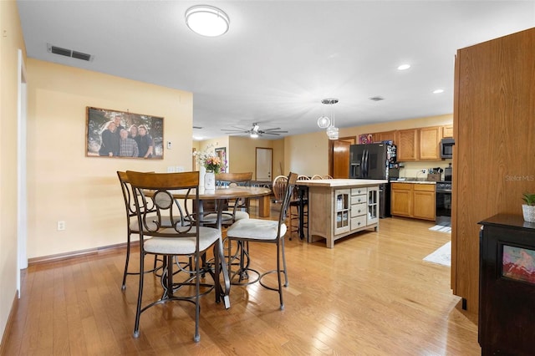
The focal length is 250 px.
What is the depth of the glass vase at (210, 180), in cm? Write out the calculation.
Opposite edges: (209, 171), (209, 190)
Physical size ≈ 17.7 cm
Apparent size = 190 - 171 = 19 px
Distance = focal length × physical size / apparent size = 250 × 17.7 / 19 = 232.9 cm
